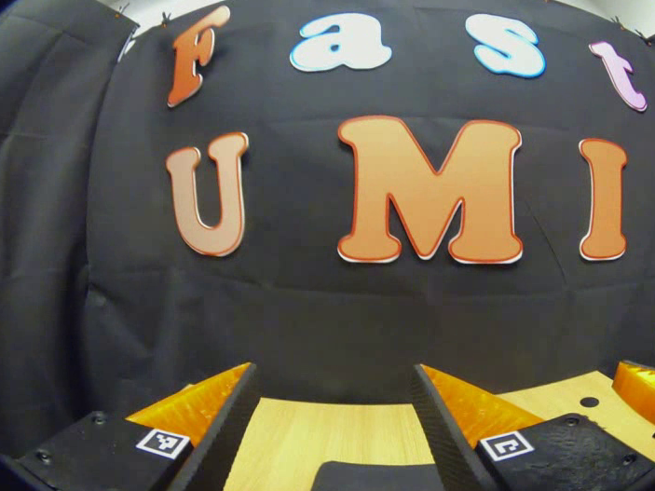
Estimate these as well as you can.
Which is at less depth: point (193, 73) or the wooden table at pixel (291, 443)?
Answer: The wooden table at pixel (291, 443)
Which is farther away in this picture, point (157, 151) or point (331, 201)?
Answer: Point (157, 151)
The wooden table at pixel (291, 443) from point (568, 117), distance?
Answer: 990 mm
camera to point (531, 243) distance pls
Answer: 499 mm
